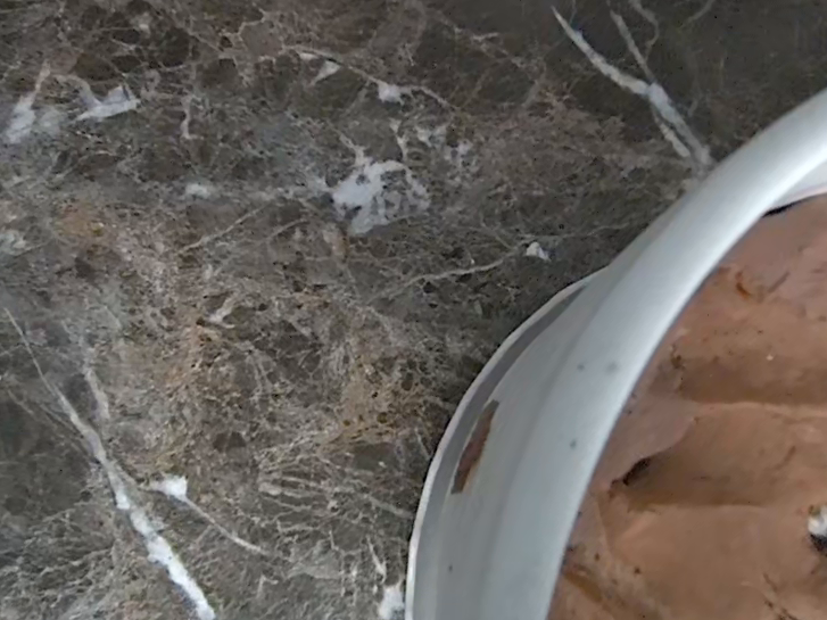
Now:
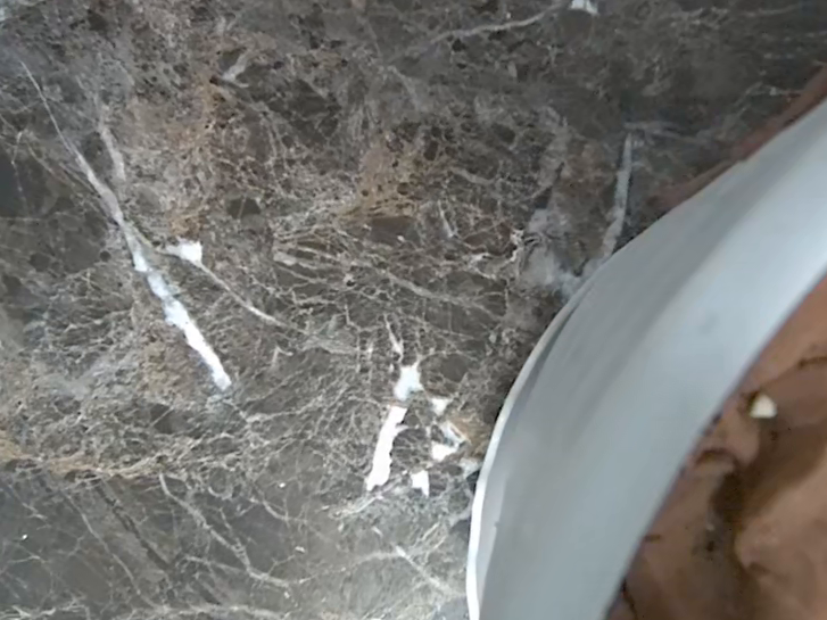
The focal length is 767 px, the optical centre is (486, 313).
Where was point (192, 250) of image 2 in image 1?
[177, 485]
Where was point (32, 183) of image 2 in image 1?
[10, 426]
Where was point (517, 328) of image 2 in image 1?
hidden
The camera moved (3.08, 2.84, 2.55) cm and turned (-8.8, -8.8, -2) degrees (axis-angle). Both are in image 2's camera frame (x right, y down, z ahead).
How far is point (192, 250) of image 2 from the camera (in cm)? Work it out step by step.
In image 1: (177, 485)
Lens distortion: small, but non-square pixels can throw off triangulation
Depth ≈ 24.2 cm
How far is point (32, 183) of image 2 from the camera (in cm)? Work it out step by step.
In image 1: (10, 426)
Lens distortion: small, but non-square pixels can throw off triangulation
Depth ≈ 24.4 cm
